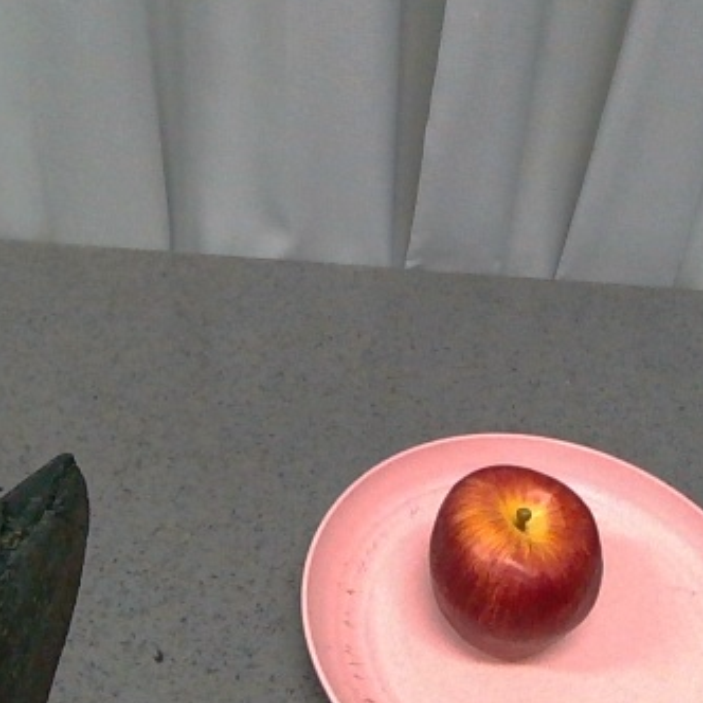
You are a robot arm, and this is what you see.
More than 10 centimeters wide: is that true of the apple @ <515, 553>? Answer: No
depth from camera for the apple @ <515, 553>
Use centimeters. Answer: About 36.2 centimeters.
